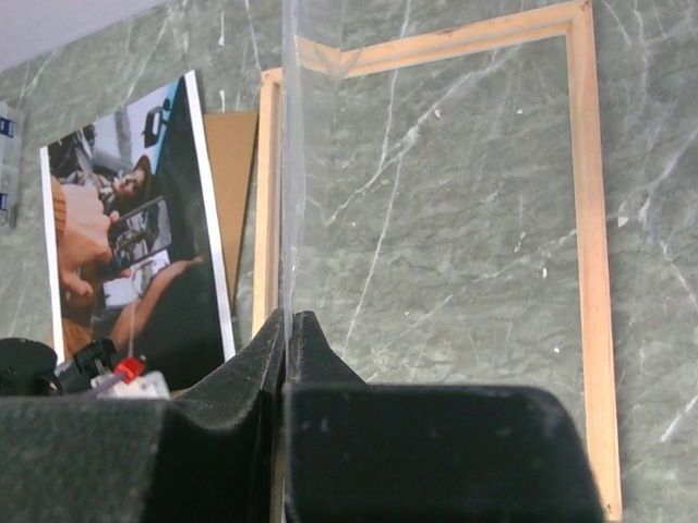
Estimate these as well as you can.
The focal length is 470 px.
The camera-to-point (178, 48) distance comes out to 0.62 metres.
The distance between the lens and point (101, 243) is 0.63 metres.
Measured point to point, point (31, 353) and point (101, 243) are 0.28 metres apart.
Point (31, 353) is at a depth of 0.38 metres.
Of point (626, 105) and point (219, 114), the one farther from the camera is point (219, 114).
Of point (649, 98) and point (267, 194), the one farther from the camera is point (267, 194).
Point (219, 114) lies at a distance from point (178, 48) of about 0.13 metres.
